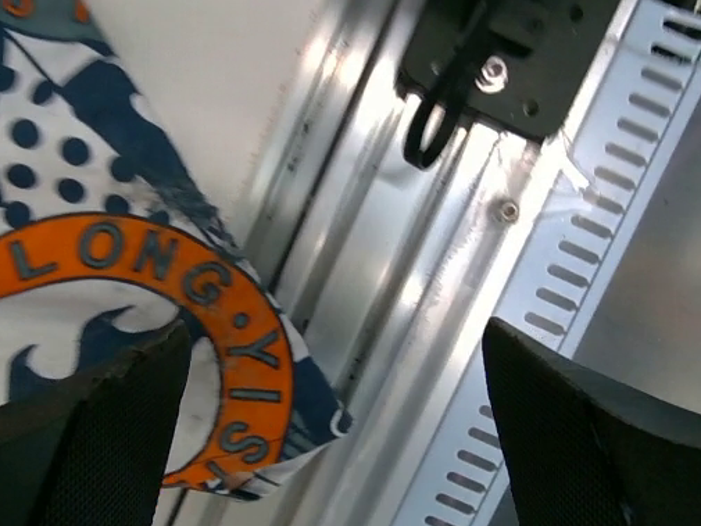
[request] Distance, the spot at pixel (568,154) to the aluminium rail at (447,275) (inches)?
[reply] 2.7 inches
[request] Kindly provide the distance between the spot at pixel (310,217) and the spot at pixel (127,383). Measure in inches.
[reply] 5.3 inches
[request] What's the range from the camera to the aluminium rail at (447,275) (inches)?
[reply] 9.1 inches
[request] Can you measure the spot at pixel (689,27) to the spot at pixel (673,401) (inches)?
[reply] 6.1 inches
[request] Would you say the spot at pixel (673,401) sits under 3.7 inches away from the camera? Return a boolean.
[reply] false
